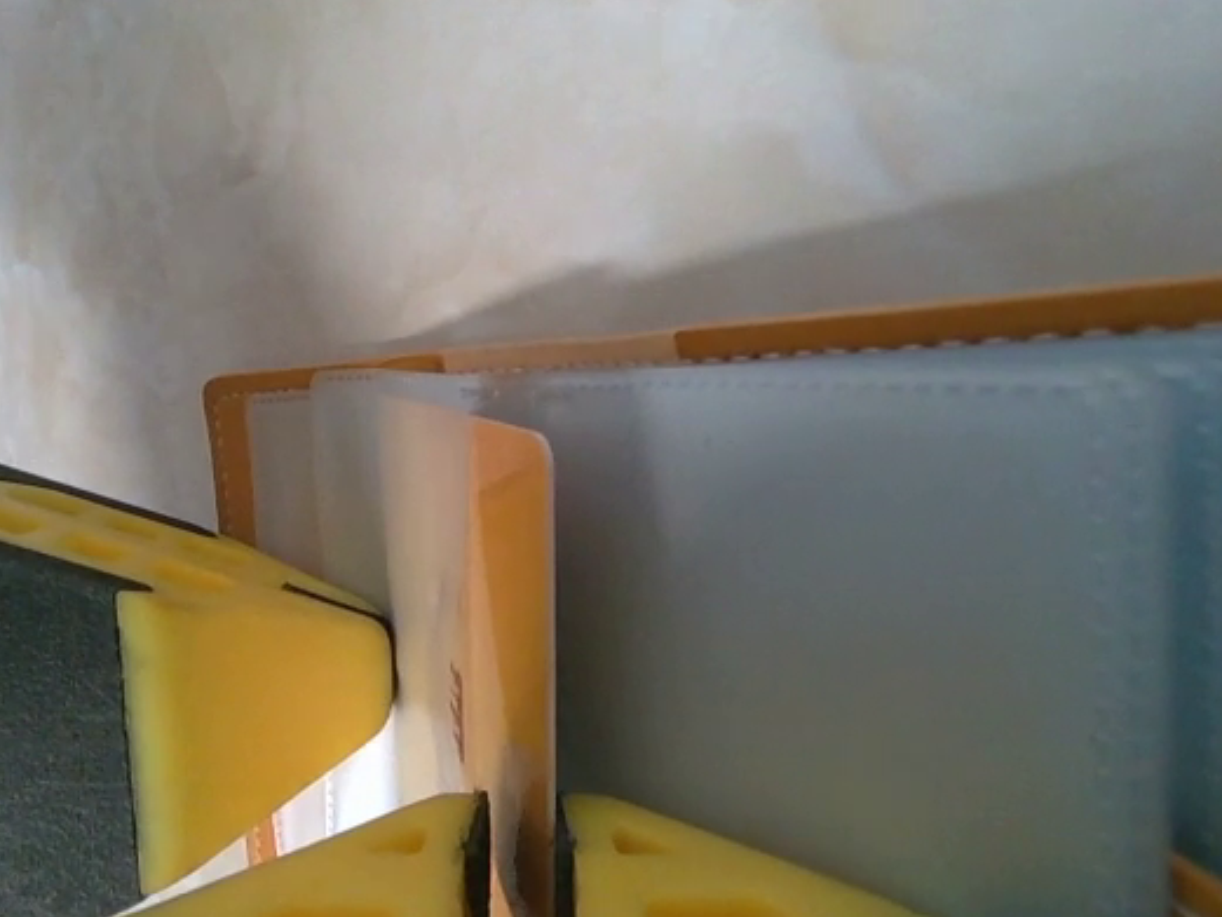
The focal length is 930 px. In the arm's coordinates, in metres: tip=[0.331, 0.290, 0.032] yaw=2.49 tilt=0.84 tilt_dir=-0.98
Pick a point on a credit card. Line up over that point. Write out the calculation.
Credit card: at (512, 622)
Spot straight below the gripper: (522, 839)
Error right in the image: about -0.002 m
Error up in the image: about 0.022 m
Image right, in the arm's axes = (cos(yaw), sin(yaw)) = (cos(2.49), sin(2.49)) = (-0.795, 0.606)
Image up, in the arm's axes = (-sin(yaw), cos(yaw)) = (-0.606, -0.795)
Move = error right * image right + error up * image up = -0.002 * (-0.795, 0.606) + 0.022 * (-0.606, -0.795) = (-0.012, -0.019) m
Target = tip + move = (0.331, 0.290) + (-0.012, -0.019) = (0.319, 0.271) m
Length of the move = sqrt((-0.012)^2 + (-0.019)^2) = 0.022 m
Already lined up (within 0.02 m)? 0.022 >= 0.02, so no
